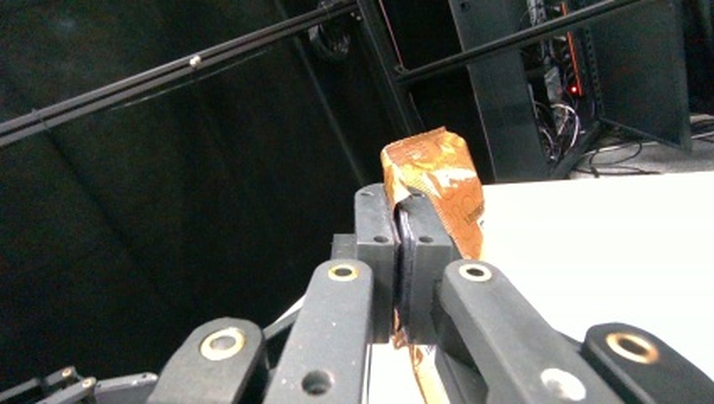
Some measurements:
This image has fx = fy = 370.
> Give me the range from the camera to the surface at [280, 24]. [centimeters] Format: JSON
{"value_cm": 111.4}
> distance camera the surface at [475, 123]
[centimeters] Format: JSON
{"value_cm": 134.0}
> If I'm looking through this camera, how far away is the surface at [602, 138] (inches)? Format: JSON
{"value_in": 69.5}
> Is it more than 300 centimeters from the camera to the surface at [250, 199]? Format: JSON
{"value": false}
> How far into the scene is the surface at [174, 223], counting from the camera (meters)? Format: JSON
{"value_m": 0.984}
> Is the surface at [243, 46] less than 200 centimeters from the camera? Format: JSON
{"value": true}
